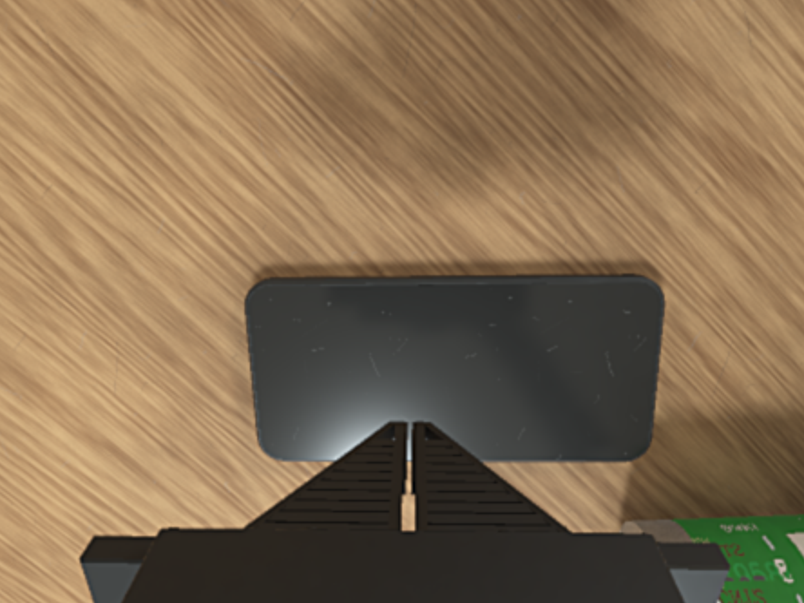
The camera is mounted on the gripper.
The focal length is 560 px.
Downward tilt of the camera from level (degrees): 75
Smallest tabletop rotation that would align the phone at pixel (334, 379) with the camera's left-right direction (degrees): 1
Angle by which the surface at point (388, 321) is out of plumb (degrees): 90
